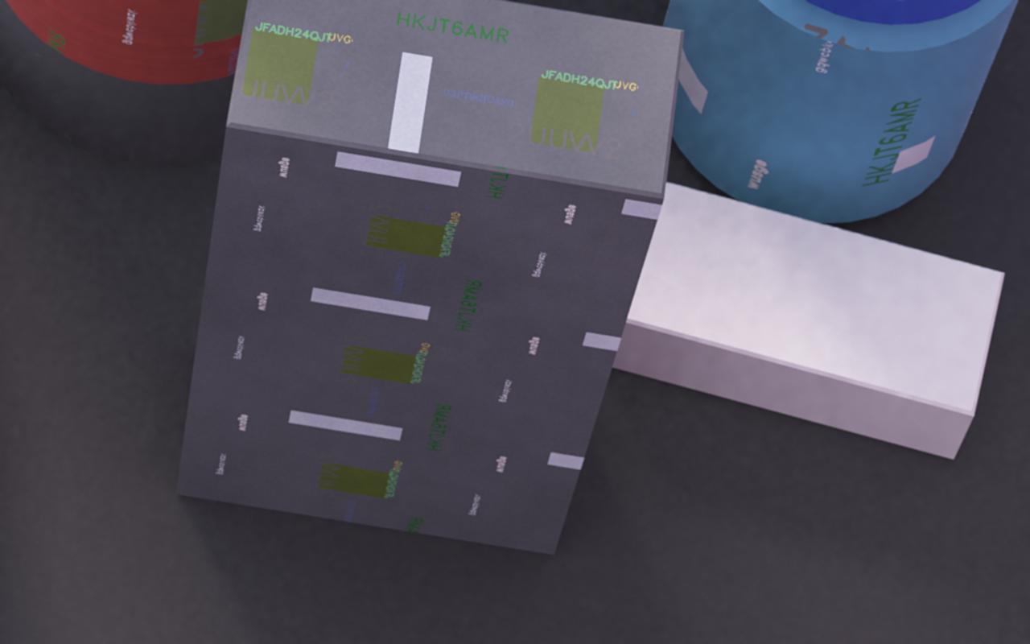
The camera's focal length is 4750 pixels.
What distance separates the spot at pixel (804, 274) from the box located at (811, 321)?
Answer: 1.3 cm
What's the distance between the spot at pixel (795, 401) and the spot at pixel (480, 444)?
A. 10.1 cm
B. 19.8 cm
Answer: A. 10.1 cm
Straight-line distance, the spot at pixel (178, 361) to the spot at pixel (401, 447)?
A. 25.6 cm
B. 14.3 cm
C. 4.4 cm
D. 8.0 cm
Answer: D. 8.0 cm
